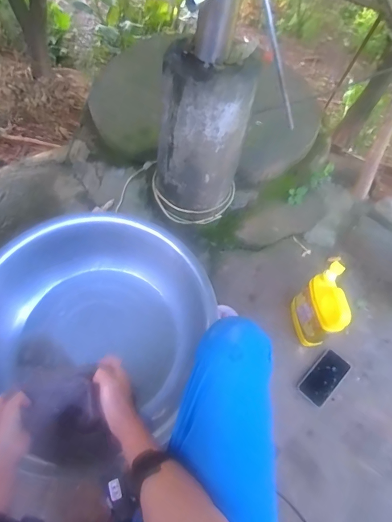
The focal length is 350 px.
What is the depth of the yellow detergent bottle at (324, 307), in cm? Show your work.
Opposite edges: (339, 257), (304, 346)
True size across the view ≈ 25.4 cm
Apparent size = √((339 - 304)² + (346 - 257)²) = 96 px
Distance = focal length × true size / apparent size = 350 × 25.4 / 96 = 92.6 cm
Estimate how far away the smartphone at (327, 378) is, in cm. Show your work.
Opposite edges: (340, 356), (307, 398)
True size across the view ≈ 14.3 cm
Apparent size = √((340 - 307)² + (398 - 356)²) = 53 px
Distance = focal length × true size / apparent size = 350 × 14.3 / 53 = 94.4 cm
